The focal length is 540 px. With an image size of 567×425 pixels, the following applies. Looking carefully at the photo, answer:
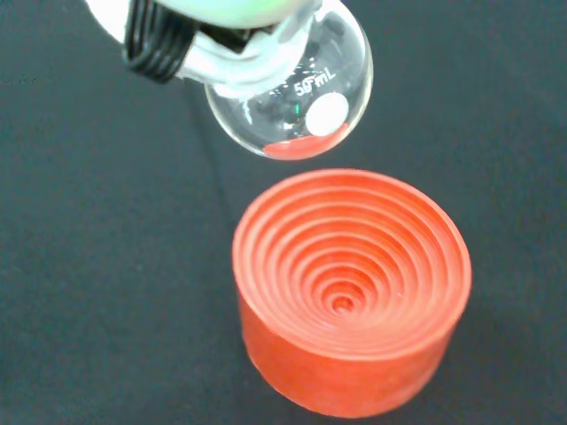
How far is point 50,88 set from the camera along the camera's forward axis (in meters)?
0.36

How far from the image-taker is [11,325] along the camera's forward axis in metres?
0.25

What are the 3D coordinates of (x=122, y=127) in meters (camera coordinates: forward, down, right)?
(0.339, -0.054, -0.102)

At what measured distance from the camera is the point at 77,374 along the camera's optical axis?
237 millimetres

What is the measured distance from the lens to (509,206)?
30.8 cm

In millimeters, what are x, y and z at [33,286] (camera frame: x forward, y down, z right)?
(265, 36, -123)

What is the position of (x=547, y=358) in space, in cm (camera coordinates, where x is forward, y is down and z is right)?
(25.0, 6.6, 12.0)

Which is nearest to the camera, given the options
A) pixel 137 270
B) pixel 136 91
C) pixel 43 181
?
pixel 137 270

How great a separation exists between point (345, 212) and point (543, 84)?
222 millimetres

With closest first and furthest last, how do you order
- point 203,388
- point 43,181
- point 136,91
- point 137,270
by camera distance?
point 203,388, point 137,270, point 43,181, point 136,91

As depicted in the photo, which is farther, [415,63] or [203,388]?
[415,63]

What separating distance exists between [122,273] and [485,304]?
180 mm

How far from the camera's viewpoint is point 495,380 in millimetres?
242

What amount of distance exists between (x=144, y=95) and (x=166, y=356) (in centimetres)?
18.7

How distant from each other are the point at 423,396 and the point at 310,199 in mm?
98

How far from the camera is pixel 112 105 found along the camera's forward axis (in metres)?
0.35

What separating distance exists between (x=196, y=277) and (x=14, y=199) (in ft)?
0.38

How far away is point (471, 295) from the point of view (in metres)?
0.27

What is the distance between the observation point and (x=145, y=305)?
0.854ft

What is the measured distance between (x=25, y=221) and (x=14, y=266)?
0.03 m

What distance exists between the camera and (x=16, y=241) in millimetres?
281

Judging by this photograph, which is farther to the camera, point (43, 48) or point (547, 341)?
point (43, 48)

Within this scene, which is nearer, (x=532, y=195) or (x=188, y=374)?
(x=188, y=374)
